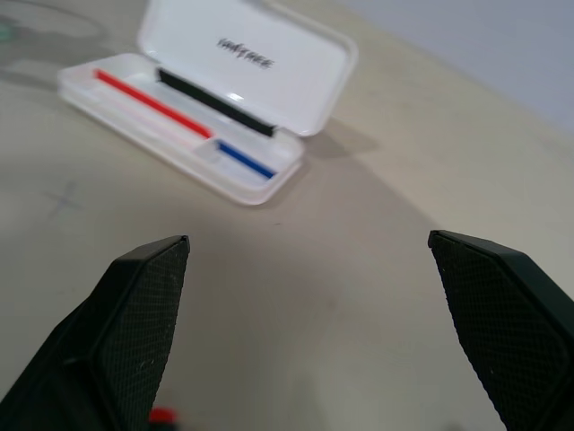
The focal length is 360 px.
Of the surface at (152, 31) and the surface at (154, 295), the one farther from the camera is the surface at (152, 31).
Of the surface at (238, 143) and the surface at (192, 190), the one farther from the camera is the surface at (238, 143).
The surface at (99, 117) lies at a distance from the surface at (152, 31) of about 105 millimeters.
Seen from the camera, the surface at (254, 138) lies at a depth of 313 millimeters.
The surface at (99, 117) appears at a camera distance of 275 millimeters.
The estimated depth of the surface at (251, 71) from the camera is 305 millimeters.
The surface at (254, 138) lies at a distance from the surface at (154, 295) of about 252 millimeters.
